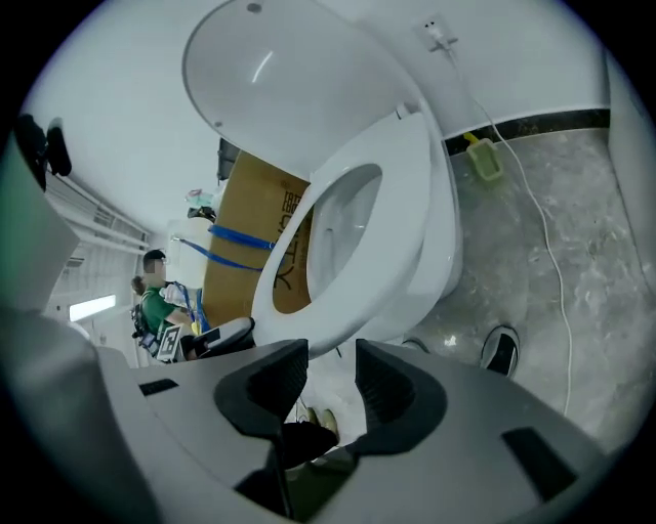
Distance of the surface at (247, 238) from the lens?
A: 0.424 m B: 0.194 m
A

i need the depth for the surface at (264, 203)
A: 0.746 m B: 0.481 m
B

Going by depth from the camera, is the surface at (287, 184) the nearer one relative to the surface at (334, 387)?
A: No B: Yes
B

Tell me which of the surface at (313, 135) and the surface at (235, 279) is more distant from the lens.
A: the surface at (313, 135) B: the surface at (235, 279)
B

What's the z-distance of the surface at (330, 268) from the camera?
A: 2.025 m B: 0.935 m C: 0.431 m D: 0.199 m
C

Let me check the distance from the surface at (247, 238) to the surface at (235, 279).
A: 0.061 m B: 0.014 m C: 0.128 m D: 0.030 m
C

